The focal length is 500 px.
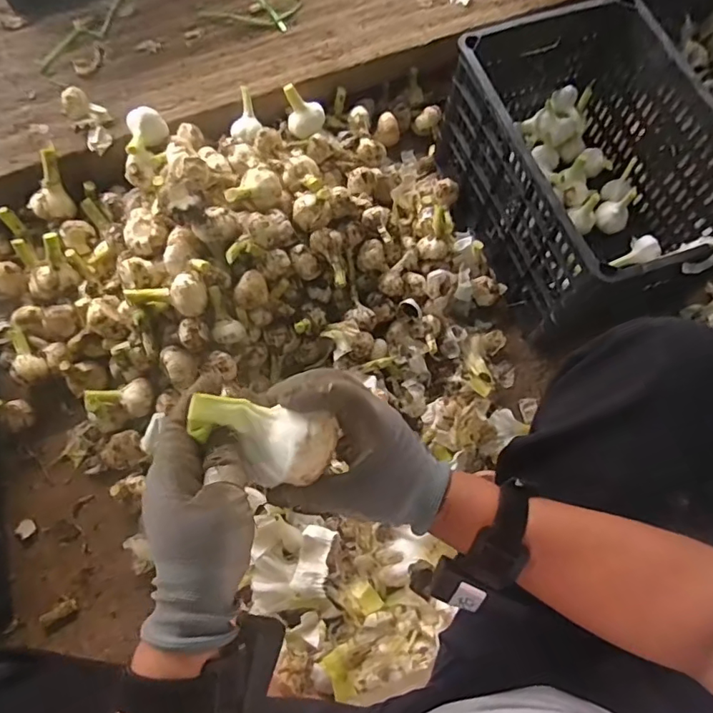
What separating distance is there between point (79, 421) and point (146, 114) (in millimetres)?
500

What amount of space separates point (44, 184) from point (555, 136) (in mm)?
862

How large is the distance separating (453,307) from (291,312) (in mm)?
271

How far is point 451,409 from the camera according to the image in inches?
29.99

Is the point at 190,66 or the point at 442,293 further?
the point at 190,66

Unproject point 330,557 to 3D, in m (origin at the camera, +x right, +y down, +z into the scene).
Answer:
(-0.036, 0.286, 0.687)

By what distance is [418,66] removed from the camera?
985 millimetres

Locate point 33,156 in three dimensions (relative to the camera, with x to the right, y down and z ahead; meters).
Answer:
(-0.530, -0.323, 0.856)

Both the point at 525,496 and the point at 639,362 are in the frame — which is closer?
the point at 525,496

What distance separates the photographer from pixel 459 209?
960mm

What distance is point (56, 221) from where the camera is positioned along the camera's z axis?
0.867 m

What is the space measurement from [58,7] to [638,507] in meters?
1.253

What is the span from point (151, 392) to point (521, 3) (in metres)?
0.974

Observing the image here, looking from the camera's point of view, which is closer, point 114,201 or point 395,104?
point 114,201

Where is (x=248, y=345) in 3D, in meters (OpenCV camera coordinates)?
(-0.164, -0.014, 0.770)

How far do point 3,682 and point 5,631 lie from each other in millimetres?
482

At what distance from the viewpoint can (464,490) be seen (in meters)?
0.365

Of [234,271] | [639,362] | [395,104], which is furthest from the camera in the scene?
[395,104]

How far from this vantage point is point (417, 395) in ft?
2.598

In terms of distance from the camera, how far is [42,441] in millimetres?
778

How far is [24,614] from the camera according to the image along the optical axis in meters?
0.683

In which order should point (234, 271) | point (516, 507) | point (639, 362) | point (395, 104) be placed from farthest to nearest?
point (395, 104)
point (234, 271)
point (639, 362)
point (516, 507)

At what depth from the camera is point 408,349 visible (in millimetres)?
813
